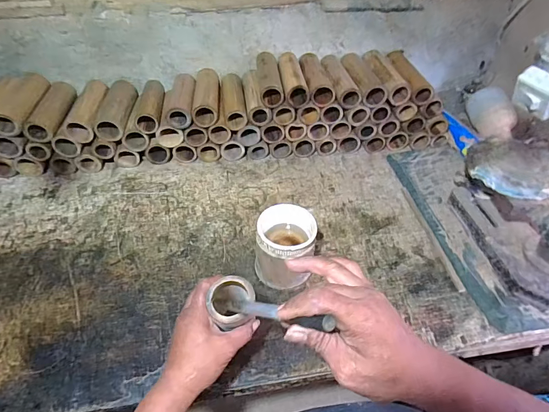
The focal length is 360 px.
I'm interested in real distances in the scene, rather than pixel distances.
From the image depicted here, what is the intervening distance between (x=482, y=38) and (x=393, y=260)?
650mm

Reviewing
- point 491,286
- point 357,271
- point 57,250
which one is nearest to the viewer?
point 357,271

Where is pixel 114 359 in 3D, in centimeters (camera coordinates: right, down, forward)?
(-24.3, 23.3, 56.8)

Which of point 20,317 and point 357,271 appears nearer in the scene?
point 357,271

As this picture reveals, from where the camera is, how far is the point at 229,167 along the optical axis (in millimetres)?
861

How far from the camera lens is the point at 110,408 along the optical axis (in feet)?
1.741

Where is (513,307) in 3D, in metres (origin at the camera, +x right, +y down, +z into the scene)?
(0.398, 0.168, 0.593)

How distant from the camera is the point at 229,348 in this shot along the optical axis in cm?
44.0

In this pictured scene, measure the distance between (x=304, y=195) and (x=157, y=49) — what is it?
0.495m

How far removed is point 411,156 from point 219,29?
0.560m

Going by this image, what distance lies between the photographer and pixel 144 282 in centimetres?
65.6

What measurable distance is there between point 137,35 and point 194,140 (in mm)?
272

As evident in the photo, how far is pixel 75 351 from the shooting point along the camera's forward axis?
57.8cm

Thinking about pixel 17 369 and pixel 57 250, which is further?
pixel 57 250

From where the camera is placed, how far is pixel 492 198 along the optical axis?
0.709m

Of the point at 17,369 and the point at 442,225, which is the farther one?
the point at 442,225

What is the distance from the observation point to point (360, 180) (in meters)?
0.839

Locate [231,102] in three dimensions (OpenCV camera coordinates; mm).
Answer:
(-97, -235, 807)

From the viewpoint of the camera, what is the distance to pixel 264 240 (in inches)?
22.84

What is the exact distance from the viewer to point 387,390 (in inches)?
11.24

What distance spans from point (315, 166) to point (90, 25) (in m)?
0.605

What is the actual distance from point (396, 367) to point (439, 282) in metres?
0.416

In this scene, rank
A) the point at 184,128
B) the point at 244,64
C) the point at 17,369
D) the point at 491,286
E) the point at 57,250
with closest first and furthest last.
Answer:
the point at 17,369 → the point at 491,286 → the point at 57,250 → the point at 184,128 → the point at 244,64
